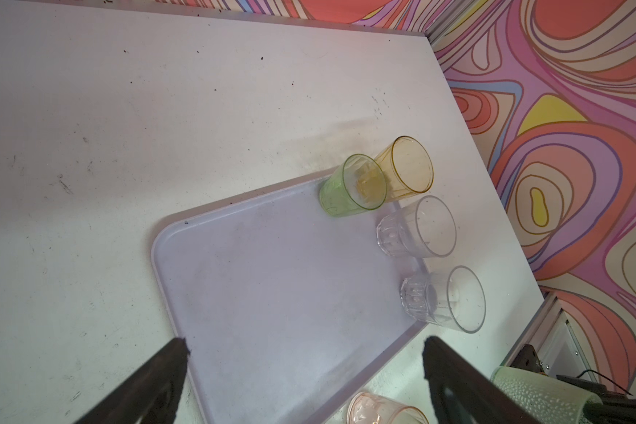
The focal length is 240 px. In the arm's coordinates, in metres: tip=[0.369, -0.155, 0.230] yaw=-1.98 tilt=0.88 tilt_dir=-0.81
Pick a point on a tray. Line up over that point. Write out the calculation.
Tray: pixel (279, 280)
Where the gripper would land: (220, 320)
Gap right in the picture ≈ 0.070 m
Gap up in the picture ≈ 0.042 m
Picture right, in the arm's axes = (cos(yaw), sin(yaw)) = (cos(-1.98), sin(-1.98)) = (-0.398, -0.917)
Picture up, in the arm's axes = (-sin(yaw), cos(yaw)) = (0.917, -0.398)
Move = gap right × picture right + gap up × picture up = 0.070 × (-0.398, -0.917) + 0.042 × (0.917, -0.398) = (0.011, -0.081) m
Target = tip + move = (0.369, -0.155) + (0.011, -0.081) = (0.380, -0.236) m
Distance to move = √(0.011² + (-0.081)²) = 0.082 m
Lined up before the move (within 0.02 m)? 0.082 ≥ 0.02, so no
